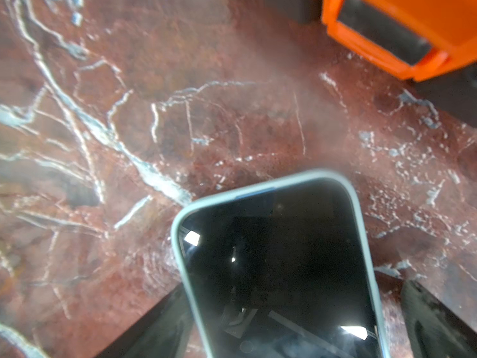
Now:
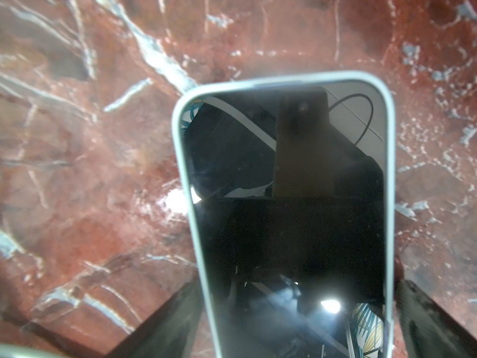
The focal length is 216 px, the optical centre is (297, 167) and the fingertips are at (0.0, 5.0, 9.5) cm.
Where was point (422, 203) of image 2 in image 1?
[404, 262]
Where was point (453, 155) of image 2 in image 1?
[423, 215]
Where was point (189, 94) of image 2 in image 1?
[185, 209]
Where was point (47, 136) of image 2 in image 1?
[68, 256]
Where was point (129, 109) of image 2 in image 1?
[135, 223]
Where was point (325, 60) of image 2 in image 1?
[295, 156]
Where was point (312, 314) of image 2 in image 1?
out of view
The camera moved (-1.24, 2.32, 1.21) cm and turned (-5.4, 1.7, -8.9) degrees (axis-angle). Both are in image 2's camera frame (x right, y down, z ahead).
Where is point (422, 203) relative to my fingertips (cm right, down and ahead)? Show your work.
In image 1: (404, 262)
Lens distortion: small, but non-square pixels can throw off triangulation
Depth by eye ≈ 8.8 cm
Right of the camera = (x − centre x) × depth / focal length = (422 − 297) × 8.8 / 216 = 5.1 cm
Down from the camera = (y − centre y) × depth / focal length = (203 − 167) × 8.8 / 216 = 1.5 cm
Offset = (right, down, depth) − fingertips = (5.1, 1.5, 8.8) − (0.0, 5.0, 9.5) = (5.1, -3.5, -0.7) cm
If I closed now, would that point be between the fingertips? no
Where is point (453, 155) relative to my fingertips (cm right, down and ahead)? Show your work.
In image 1: (423, 215)
Lens distortion: small
Without the rotation = (423, 215) rotated by (5.4, -1.7, 8.9) degrees = (405, 211)
Disparity in y = 211 − 155 = 56 px
Pixels from centre = 211 − 167 = 44 px
Depth = (focal length × move down − pixels from centre × move ahead) / disparity = (216 × 2.32 − 44 × 1.21) / 56 = (501.12 − 53.24) / 56 = 447.88 / 56 = 8.0 cm
Right of the camera = (x − centre x) × depth / focal length = (453 − 297) × 8.0 / 216 = 5.8 cm
Down from the camera = (y − centre y) × depth / focal length = (155 − 167) × 8.0 / 216 = -0.4 cm
Offset = (right, down, depth) − fingertips = (5.8, -0.4, 8.0) − (0.0, 5.0, 9.5) = (5.8, -5.4, -1.5) cm
If I closed now, would that point be between the fingertips? no
